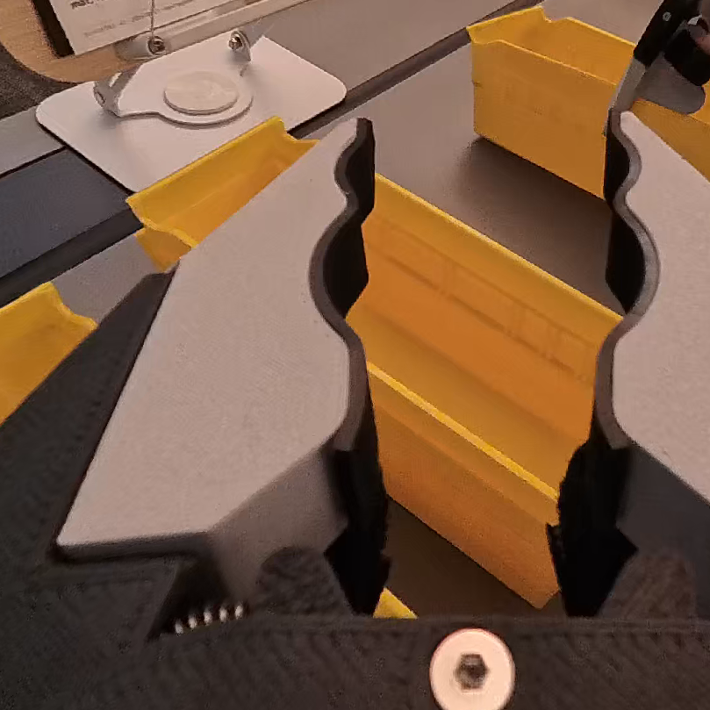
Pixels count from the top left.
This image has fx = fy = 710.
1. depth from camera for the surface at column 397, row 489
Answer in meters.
The camera is separated from the surface at column 397, row 489 by 0.42 m.
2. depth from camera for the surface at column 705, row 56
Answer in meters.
The camera is separated from the surface at column 705, row 56 by 0.41 m.
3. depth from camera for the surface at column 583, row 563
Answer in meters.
The camera is separated from the surface at column 583, row 563 by 0.35 m.
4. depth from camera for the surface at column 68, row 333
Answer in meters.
The camera is separated from the surface at column 68, row 333 by 0.40 m.
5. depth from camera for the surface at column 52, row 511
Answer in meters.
The camera is separated from the surface at column 52, row 511 by 0.08 m.
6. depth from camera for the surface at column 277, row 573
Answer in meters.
The camera is separated from the surface at column 277, row 573 by 0.07 m.
